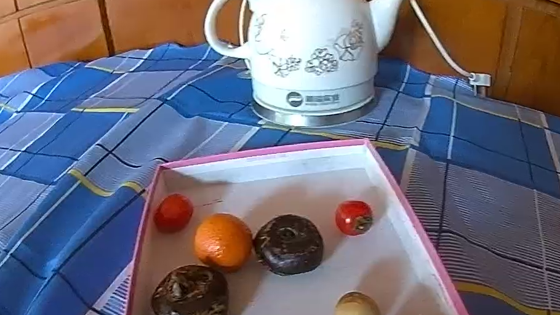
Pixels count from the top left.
**Zoomed in at the top of this image and scrolling down, which of the small yellow fruit at 356,314 or the orange fruit at 223,239 comes into view first?**
the orange fruit

**When rendering a z-buffer whose values increase with distance from the camera, which has the smaller value, the white kettle or the small yellow fruit at 356,314?**
the small yellow fruit

**Tearing strips off a print of this image starting at its top, which of the small yellow fruit at 356,314 or the white kettle is torn away first?**
the white kettle

**If the white kettle were pushed sideways until it fit snugly against the orange fruit at 223,239, which way would it travel in the photo, left or right?**
left

**A rope from the camera is just long enough to reach the white kettle. Would it reach the orange fruit at 223,239 too?**
yes

**From the camera's view, would pushing the orange fruit at 223,239 on its left side make it slide toward the white kettle?**
yes

